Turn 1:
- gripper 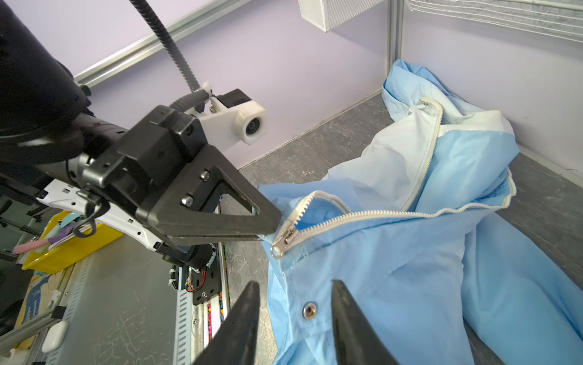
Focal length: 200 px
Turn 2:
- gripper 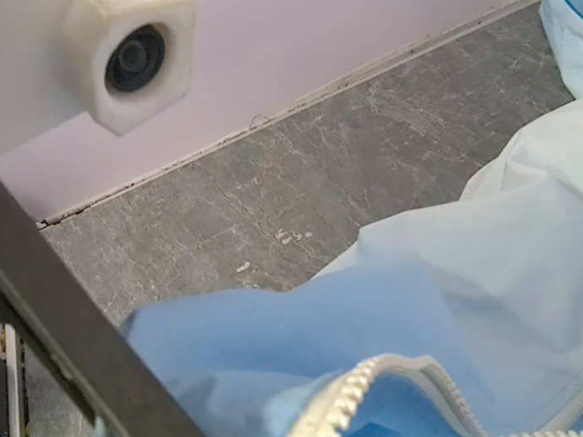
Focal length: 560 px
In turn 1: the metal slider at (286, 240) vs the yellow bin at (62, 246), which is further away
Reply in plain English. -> Comparing how far the metal slider at (286, 240) and the yellow bin at (62, 246) are from the camera, the farther is the yellow bin.
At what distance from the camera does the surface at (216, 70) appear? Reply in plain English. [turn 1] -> In camera coordinates, the surface at (216, 70) has a depth of 55.5 cm.
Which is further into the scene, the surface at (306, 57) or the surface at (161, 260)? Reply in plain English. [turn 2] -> Comparing how far the surface at (306, 57) and the surface at (161, 260) are from the camera, the farther is the surface at (306, 57).
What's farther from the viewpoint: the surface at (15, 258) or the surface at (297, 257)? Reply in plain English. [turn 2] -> Of the surface at (15, 258) and the surface at (297, 257), the more distant from the viewpoint is the surface at (297, 257).
